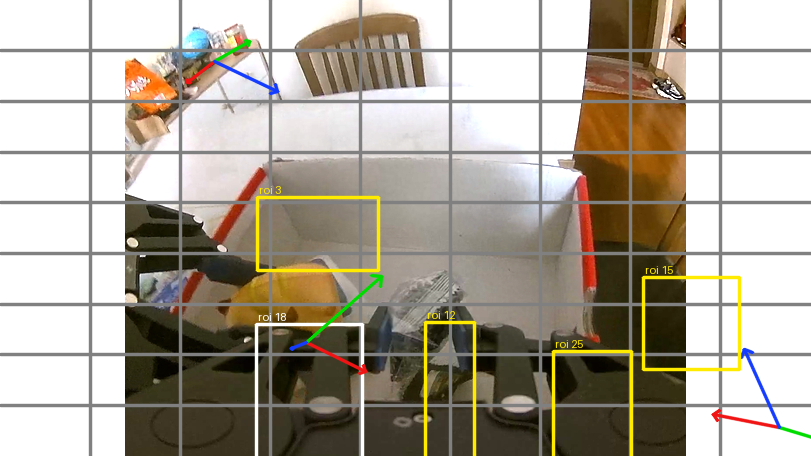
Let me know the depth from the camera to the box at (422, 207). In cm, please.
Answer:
27.9 centimetres.
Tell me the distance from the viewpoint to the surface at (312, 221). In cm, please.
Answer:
33.1 centimetres.
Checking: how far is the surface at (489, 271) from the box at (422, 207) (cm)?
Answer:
8.6 centimetres.
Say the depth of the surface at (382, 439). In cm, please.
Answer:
4.8 centimetres.
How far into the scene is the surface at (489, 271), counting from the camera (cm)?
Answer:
29.1 centimetres.
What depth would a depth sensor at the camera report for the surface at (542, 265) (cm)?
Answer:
28.2 centimetres.
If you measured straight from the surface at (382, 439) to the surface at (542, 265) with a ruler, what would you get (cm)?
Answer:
26.8 centimetres.
